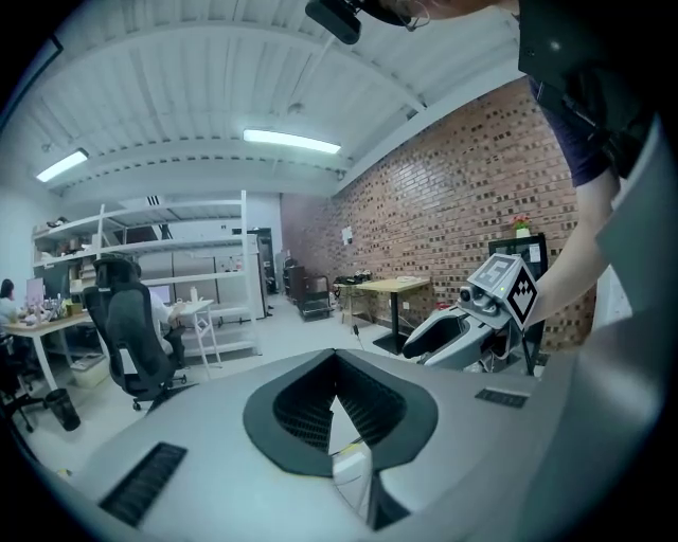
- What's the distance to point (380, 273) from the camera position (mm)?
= 2288
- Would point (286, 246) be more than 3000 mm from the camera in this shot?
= Yes
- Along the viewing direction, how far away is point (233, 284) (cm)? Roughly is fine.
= 289
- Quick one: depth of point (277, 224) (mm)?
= 7084
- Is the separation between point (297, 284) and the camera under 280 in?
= Yes
